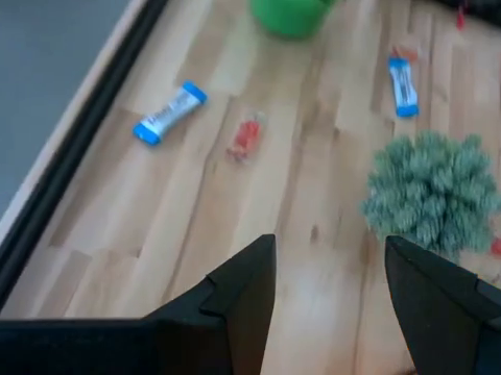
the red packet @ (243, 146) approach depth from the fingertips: 321 millimeters
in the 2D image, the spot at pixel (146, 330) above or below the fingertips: Below
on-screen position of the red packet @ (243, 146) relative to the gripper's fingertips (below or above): Above
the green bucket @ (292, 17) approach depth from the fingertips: 403 millimeters
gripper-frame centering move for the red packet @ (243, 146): Left 84 millimeters and down 37 millimeters
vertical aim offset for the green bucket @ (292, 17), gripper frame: Up 120 millimeters
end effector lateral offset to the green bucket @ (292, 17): Left 23 millimeters
